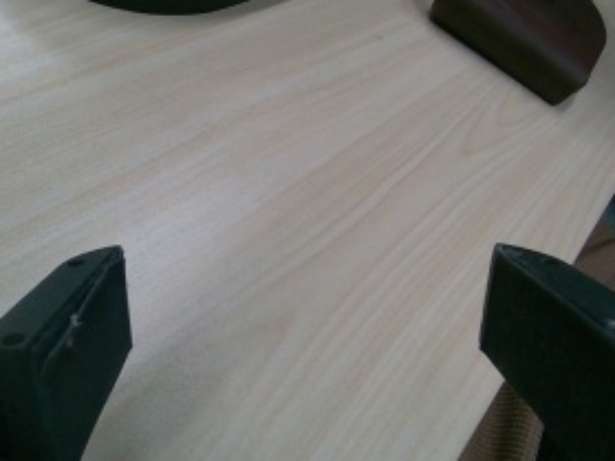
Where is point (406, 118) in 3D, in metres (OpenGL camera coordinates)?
(0.048, 0.055, -0.243)

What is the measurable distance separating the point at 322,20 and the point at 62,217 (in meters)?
0.18

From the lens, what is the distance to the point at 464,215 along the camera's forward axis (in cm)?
22.2

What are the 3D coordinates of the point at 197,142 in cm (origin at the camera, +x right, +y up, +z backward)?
(-4.3, 3.4, -18.3)

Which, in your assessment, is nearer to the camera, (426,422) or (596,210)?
(426,422)

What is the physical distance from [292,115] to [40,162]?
0.10 meters

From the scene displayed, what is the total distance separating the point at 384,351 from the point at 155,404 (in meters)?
0.08

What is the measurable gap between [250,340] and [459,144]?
0.16m

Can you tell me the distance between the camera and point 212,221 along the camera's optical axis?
0.17m

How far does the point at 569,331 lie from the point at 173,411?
0.329 feet

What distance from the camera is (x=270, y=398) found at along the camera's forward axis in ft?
0.47

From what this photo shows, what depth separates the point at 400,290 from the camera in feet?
0.61

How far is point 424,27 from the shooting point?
0.978 feet

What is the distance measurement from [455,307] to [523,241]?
0.202ft

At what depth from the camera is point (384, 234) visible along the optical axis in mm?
197

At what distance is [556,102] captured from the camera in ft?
1.00

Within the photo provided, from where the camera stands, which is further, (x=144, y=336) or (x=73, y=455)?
(x=144, y=336)

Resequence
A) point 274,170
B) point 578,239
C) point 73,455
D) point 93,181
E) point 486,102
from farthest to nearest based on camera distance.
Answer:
point 486,102 > point 578,239 > point 274,170 > point 93,181 > point 73,455

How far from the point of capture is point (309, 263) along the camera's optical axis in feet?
0.57

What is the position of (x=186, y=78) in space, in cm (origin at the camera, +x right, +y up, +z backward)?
(-5.1, 6.4, -19.8)

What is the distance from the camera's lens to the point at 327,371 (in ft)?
0.51

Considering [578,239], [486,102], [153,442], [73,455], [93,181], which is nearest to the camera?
[73,455]

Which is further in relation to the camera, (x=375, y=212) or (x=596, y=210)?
(x=596, y=210)
